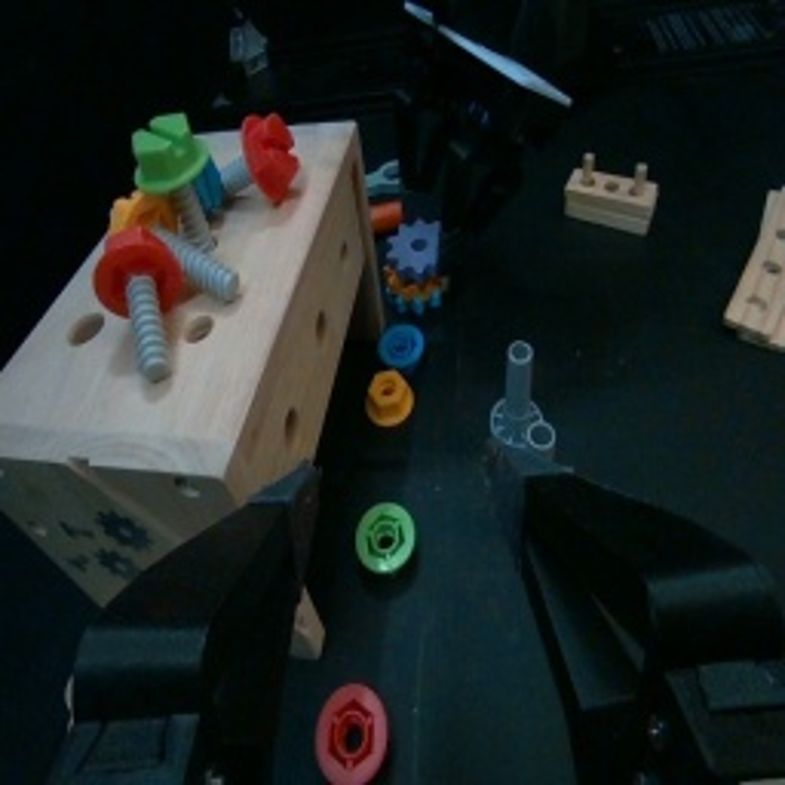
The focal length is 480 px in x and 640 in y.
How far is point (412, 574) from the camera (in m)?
0.253
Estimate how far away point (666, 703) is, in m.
0.061
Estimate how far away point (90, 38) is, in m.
0.464
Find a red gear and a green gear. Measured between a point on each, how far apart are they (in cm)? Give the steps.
Red gear: at (357, 734), depth: about 21.3 cm
Green gear: at (384, 544), depth: about 26.1 cm
Difference across the image: about 5.4 cm
Depth difference = 26.1 - 21.3 = 4.8 cm
Straight-line distance = sqrt(difference across the image^2 + depth difference^2) = sqrt(5.4^2 + 4.8^2) = 7.2 cm
